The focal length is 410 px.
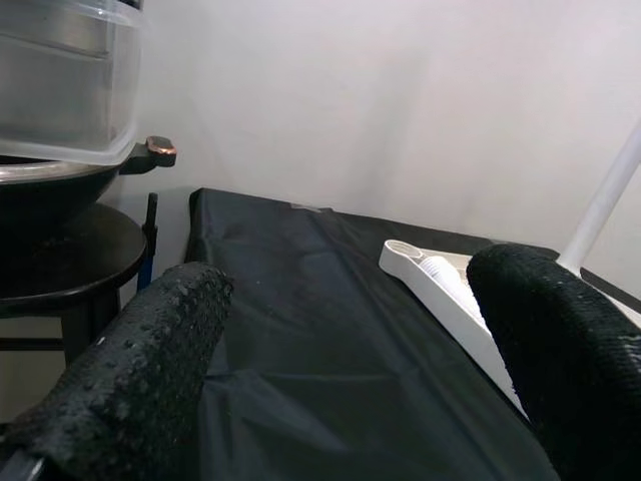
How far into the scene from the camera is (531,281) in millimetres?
80

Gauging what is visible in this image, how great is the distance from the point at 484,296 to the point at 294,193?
2.334ft

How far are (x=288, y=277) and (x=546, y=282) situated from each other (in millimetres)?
411

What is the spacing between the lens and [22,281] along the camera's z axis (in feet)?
1.346

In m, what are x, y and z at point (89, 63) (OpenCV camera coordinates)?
(-0.220, -0.170, 0.385)

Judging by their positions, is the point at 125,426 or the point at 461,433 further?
the point at 461,433

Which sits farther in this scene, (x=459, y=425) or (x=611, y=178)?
(x=611, y=178)

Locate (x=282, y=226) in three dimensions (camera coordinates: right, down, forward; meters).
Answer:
(-0.061, -0.023, 0.642)

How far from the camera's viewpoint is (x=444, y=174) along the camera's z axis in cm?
86.6

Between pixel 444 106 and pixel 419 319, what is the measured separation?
19.97 inches

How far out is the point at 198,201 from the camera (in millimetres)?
664

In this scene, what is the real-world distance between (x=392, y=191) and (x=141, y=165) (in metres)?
0.506

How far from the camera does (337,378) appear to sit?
32.7 cm

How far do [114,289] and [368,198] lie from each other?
52.3 cm

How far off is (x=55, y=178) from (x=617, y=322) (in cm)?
42.6

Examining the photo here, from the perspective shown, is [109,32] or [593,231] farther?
[593,231]

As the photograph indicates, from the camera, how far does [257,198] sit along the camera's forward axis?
0.752m

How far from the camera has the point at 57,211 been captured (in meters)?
0.408

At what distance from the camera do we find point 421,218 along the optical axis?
2.954 ft

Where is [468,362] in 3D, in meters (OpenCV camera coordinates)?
(0.144, 0.118, 0.397)

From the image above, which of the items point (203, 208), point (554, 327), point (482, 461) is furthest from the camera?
point (203, 208)

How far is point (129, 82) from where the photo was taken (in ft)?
1.574

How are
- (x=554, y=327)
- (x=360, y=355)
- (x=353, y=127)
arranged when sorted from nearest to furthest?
(x=554, y=327)
(x=360, y=355)
(x=353, y=127)
